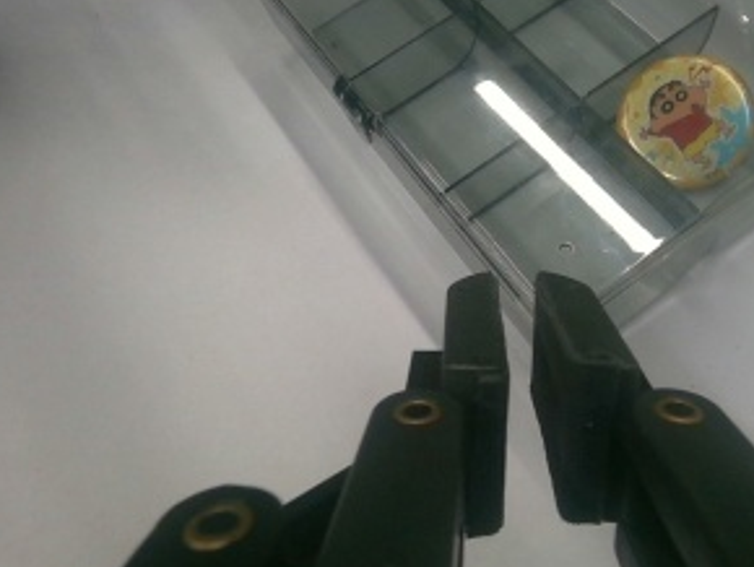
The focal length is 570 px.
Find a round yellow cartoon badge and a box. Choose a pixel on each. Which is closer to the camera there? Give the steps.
Round yellow cartoon badge: pixel (687, 107), depth ≈ 17.9 cm
Box: pixel (479, 66), depth ≈ 22.1 cm
Comparison: 17.9 < 22.1
Answer: round yellow cartoon badge
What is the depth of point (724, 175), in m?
0.185
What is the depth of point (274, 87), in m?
0.235
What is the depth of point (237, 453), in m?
0.179
